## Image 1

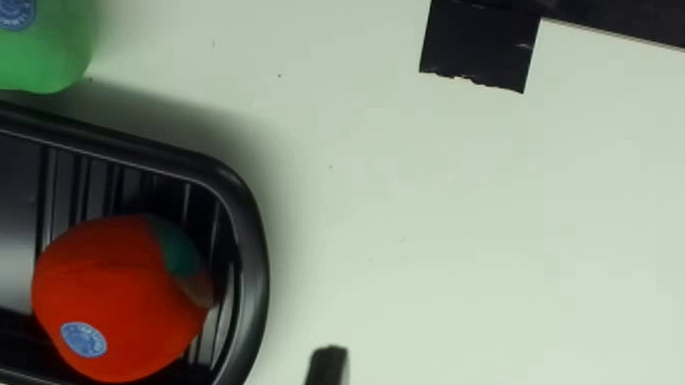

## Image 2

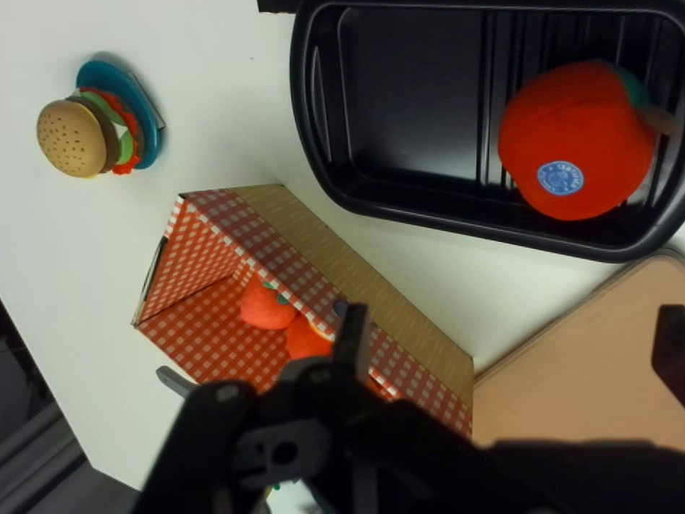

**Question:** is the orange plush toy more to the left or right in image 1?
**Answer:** Left

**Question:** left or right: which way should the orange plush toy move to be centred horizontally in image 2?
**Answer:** Left

